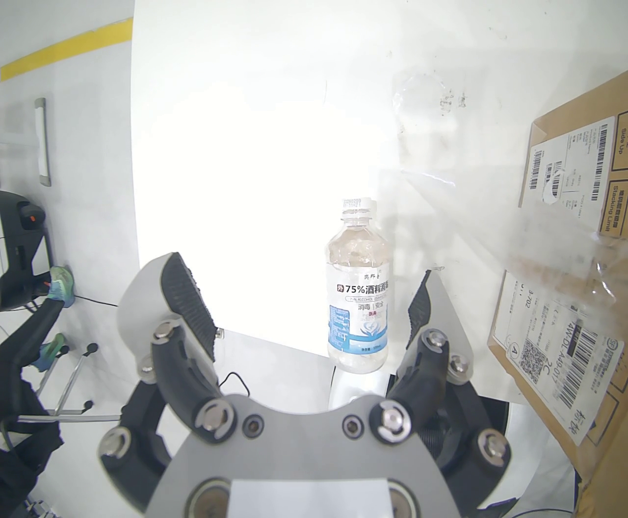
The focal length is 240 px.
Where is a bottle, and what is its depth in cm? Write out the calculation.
Position in the image: (358, 254)
Edge pixels: (357, 198), (357, 373)
Apparent size = 373 − 198 = 175 px
Actual size ≈ 17.5 cm
Distance = focal length × actual size ÷ apparent size = 240 × 17.5 ÷ 175 = 24.0 cm
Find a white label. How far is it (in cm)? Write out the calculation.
Position in the image: (356, 290)
Edge pixels: (329, 309), (387, 308)
Apparent size = √((387 − 329)² + (309 − 308)²) = 58 px
Actual size ≈ 5.7 cm
Distance = focal length × actual size ÷ apparent size = 240 × 5.7 ÷ 58 = 23.6 cm
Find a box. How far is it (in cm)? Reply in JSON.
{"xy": [559, 351], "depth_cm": 15.2}
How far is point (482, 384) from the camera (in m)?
0.268
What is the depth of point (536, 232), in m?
0.211
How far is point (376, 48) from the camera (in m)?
0.223
